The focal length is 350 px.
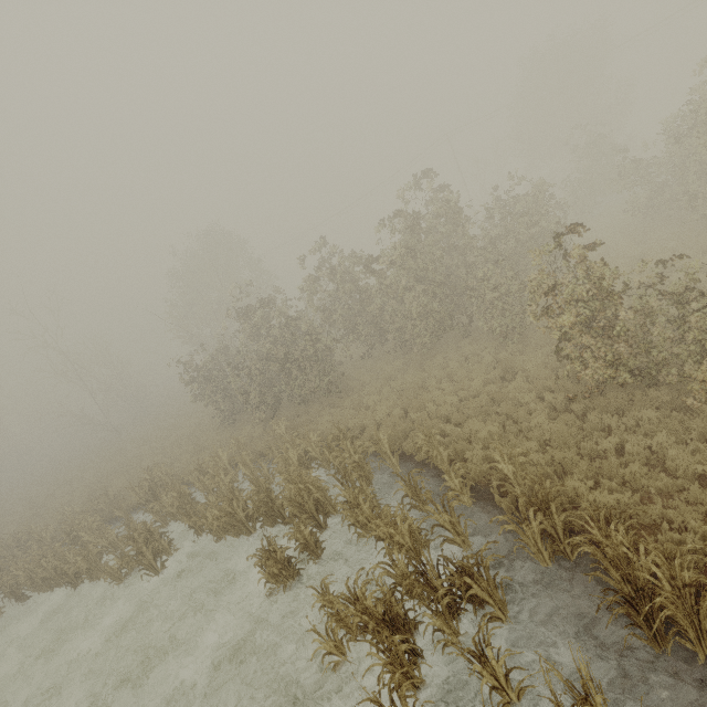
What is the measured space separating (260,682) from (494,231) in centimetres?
1817

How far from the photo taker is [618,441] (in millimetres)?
7633

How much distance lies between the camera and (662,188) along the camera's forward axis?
698 inches

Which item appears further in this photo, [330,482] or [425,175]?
[425,175]

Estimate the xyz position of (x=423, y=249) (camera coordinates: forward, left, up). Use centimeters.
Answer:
(1467, -291, 433)

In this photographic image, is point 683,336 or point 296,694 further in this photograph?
point 683,336

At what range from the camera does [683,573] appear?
459 centimetres

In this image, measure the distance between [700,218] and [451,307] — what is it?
11272 millimetres

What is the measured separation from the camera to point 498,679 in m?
4.89

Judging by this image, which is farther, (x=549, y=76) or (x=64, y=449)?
(x=64, y=449)

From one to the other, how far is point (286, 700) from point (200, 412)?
928 inches

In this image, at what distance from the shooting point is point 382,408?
14.1 meters

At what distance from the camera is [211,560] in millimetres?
11883

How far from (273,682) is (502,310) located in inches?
512

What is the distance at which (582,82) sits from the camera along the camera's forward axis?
31.6 metres

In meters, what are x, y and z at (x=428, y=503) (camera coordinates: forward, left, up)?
(8.83, -1.86, -3.74)

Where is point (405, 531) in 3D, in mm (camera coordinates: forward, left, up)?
(7492, -1112, -3781)

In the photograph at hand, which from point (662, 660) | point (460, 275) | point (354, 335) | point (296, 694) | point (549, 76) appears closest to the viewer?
point (662, 660)

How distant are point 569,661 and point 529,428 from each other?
17.6 feet

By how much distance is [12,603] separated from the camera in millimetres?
15570

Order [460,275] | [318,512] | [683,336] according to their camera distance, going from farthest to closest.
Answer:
[460,275], [318,512], [683,336]

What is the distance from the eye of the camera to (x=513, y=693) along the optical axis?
16.3ft
